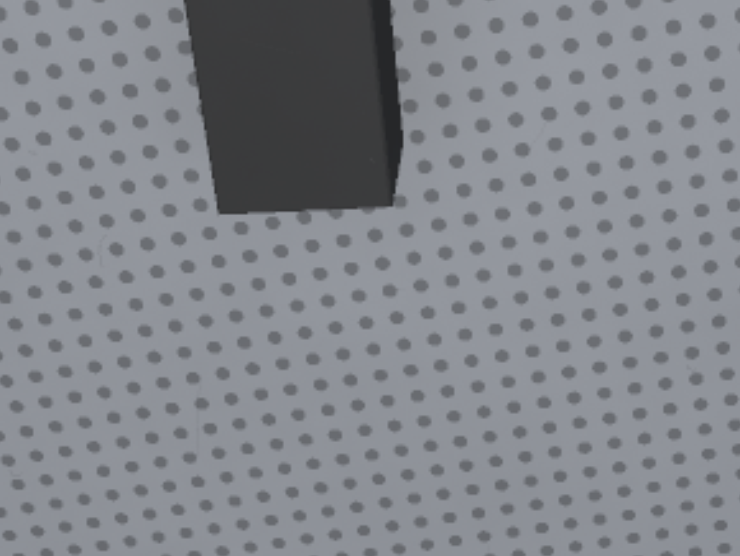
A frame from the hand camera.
**Question:** What's the depth to pixel (649,258) in centimeters? Just the number.
**Answer:** 49.1

**Question:** pixel (506,67) further than 19 centimetres from cam
**Answer:** Yes.

**Question:** Find the depth of pixel (197,121). Give it in centimeters. Just the number.
**Answer:** 48.3

